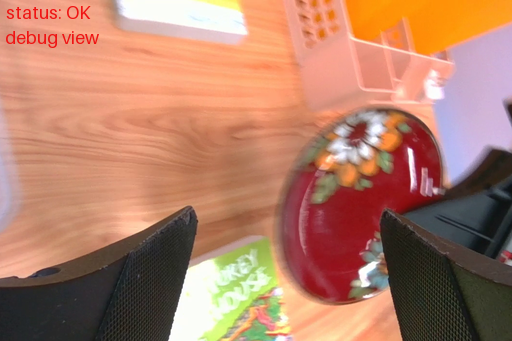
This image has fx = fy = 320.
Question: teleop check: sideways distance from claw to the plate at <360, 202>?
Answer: Should be 5.5 cm to the right.

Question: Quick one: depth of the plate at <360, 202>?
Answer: It's 24.4 cm away.

